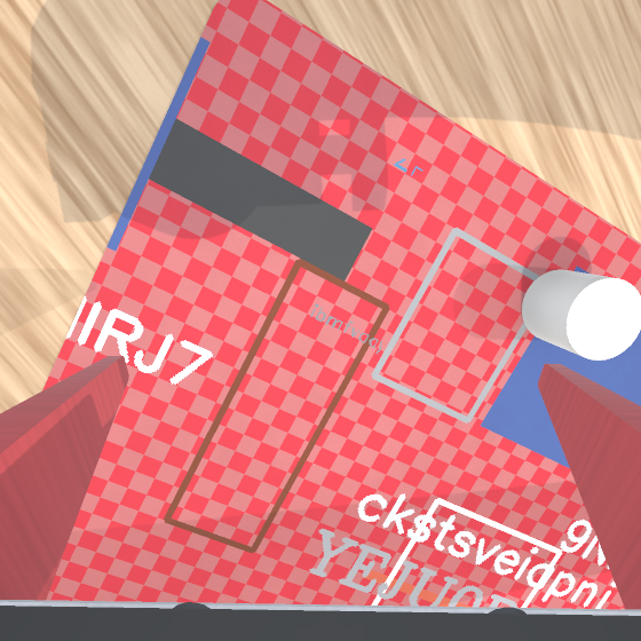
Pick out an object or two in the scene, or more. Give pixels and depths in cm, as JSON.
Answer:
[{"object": "cylinder", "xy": [583, 313], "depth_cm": 19.2}]

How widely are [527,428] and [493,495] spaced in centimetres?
4.2

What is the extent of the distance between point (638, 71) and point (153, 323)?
25.4cm

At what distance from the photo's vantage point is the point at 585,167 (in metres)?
0.22

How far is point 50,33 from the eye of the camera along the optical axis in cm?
17.6

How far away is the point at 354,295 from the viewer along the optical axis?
0.21 m

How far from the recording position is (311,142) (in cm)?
19.6

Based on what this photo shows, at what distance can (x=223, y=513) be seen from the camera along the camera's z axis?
0.753ft

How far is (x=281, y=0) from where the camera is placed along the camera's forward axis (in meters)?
0.18

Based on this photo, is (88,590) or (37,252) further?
(88,590)

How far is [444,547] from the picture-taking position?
25.2cm

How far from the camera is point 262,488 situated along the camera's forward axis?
0.23 m

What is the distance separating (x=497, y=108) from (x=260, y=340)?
0.15 meters

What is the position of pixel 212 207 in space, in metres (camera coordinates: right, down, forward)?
(-0.048, -0.050, 0.197)

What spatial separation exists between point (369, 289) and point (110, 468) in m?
0.15

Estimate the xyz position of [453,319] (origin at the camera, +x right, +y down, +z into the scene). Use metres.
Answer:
(0.067, 0.000, 0.223)

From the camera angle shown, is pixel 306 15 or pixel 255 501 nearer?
pixel 306 15
